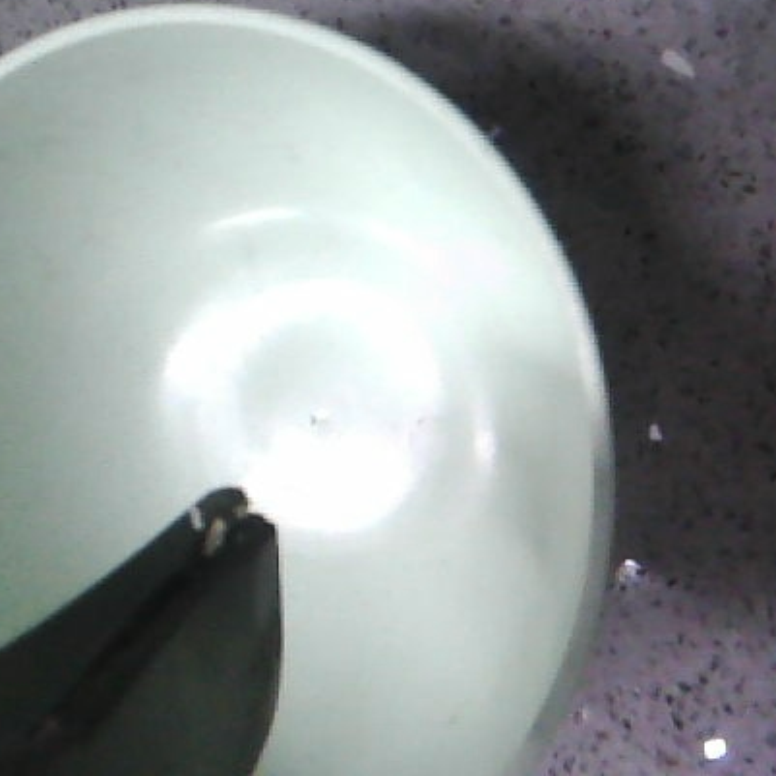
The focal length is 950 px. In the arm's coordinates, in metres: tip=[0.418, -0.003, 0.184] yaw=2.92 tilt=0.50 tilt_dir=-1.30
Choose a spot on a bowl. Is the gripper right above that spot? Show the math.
Bowl: at (219, 254)
Where the gripper would land: (572, 528)
Gap right in the image ≈ -0.079 m
Gap up in the image ≈ 0.046 m
Image right, in the arm's axes = (cos(yaw), sin(yaw)) = (cos(2.92), sin(2.92)) = (-0.976, 0.220)
Image up, in the arm's axes = (-sin(yaw), cos(yaw)) = (-0.220, -0.976)
Move = gap right · image right + gap up · image up = -0.079 · (-0.976, 0.220) + 0.046 · (-0.220, -0.976) = (0.067, -0.062) m
Goal = tip + move = (0.418, -0.003) + (0.067, -0.062) = (0.485, -0.065) m
Distance to move = √(0.067² + (-0.062)²) = 0.091 m
Lined up (within 0.02 m)? 0.091 ≥ 0.02, so no
